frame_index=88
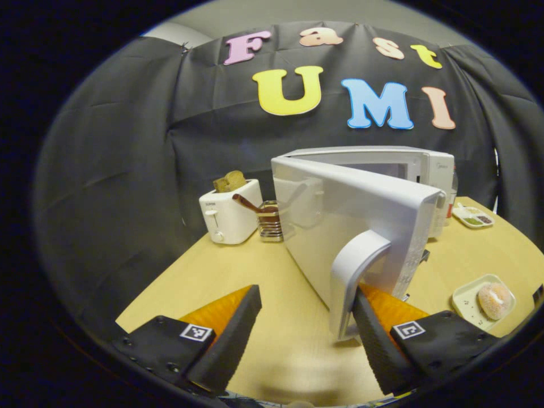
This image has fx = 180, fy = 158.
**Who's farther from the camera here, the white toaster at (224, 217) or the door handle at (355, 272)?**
the white toaster

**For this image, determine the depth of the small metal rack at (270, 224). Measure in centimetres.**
52.8 centimeters

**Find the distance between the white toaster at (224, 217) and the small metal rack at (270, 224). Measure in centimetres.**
13.3 centimeters

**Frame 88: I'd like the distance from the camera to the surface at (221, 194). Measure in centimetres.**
51.8 centimeters

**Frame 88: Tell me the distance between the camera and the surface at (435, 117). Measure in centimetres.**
53.5 centimeters

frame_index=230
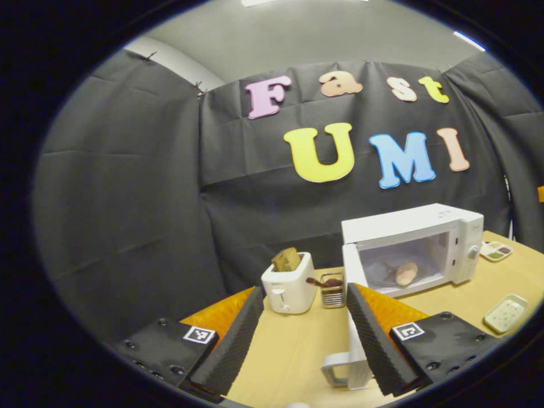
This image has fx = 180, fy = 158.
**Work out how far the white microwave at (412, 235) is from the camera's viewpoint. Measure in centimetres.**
33.8 centimeters

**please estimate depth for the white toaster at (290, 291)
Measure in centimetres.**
45.9 centimeters

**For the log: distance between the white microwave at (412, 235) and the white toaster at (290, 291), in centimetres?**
37.3 centimeters

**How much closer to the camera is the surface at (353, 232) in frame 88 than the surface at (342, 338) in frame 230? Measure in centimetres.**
17.2 centimeters

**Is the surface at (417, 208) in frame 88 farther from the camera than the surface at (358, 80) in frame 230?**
no

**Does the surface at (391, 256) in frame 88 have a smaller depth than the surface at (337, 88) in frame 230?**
yes

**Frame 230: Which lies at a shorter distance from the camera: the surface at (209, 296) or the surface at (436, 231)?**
the surface at (436, 231)

